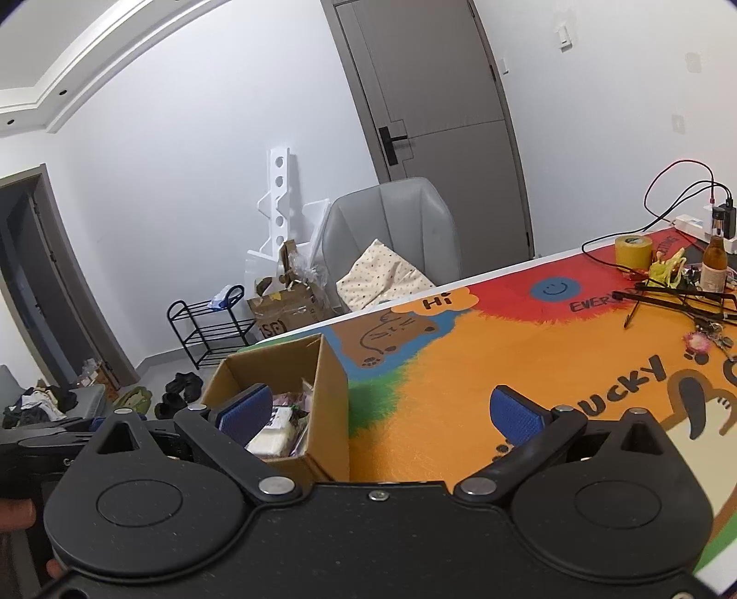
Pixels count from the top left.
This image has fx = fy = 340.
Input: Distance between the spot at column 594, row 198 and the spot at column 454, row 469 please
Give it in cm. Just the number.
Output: 133.4
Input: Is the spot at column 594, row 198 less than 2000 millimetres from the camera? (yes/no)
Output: yes
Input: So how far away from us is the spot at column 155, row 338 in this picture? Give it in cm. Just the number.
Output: 242.6
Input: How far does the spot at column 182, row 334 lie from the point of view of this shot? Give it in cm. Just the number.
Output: 235.9
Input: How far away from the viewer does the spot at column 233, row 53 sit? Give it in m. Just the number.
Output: 1.559
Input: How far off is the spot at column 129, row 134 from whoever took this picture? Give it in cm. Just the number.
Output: 172.1
